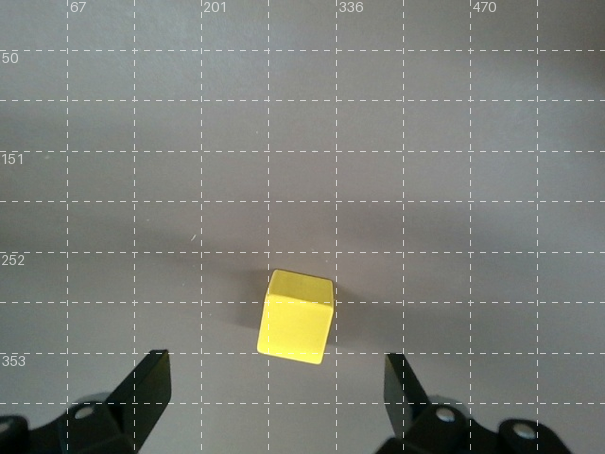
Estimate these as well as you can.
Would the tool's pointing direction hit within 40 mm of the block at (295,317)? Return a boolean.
True
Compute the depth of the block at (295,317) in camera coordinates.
Around 262 mm.
